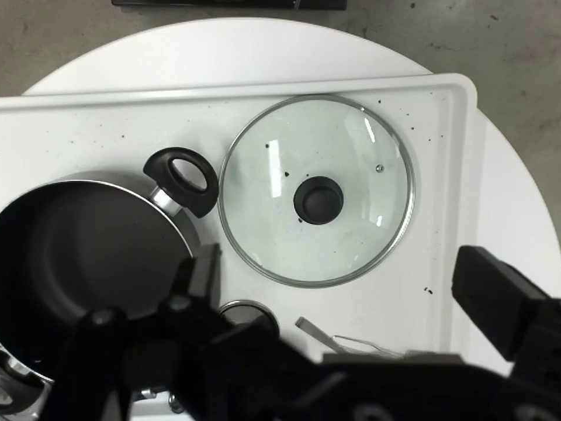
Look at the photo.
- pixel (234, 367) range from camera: 8.8 centimetres
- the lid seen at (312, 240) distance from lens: 57.1 centimetres
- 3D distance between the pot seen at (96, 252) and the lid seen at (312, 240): 29.0 centimetres
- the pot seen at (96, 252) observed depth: 56.3 centimetres
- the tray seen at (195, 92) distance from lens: 50.5 centimetres
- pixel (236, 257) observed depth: 57.3 centimetres
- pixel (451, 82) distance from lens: 50.2 centimetres
